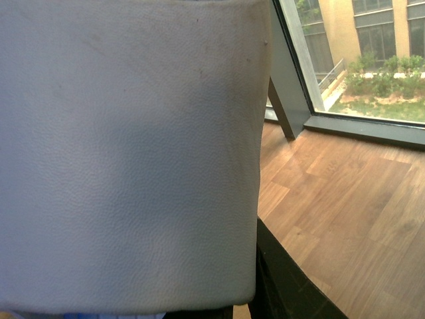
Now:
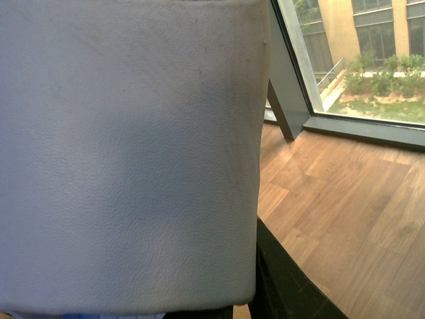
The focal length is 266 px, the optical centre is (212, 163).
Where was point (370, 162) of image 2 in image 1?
[371, 161]
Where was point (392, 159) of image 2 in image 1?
[393, 157]
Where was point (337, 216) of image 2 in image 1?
[338, 214]
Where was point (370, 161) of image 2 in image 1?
[371, 160]
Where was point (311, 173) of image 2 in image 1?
[311, 172]
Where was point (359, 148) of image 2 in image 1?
[360, 147]
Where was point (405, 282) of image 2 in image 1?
[405, 279]
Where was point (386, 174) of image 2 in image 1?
[387, 173]
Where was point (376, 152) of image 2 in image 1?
[376, 151]
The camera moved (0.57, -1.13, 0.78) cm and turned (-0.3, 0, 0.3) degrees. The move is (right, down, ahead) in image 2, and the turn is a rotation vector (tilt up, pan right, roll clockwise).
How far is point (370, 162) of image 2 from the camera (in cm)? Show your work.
Same point in image 1: (371, 161)
Lens distortion: small
With the camera's turn undone = (371, 161) rotated by (0.3, 0, -0.3) degrees = (371, 159)
Parallax in y = 159 − 162 = -3 px, too small to triangulate
Depth ≈ 95.4 cm
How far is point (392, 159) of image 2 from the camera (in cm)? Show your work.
Same point in image 1: (393, 157)
Lens distortion: small
With the camera's turn undone = (393, 157) rotated by (0.3, 0, -0.3) degrees = (393, 155)
Parallax in y = 155 − 159 = -4 px, too small to triangulate
Depth ≈ 92.1 cm
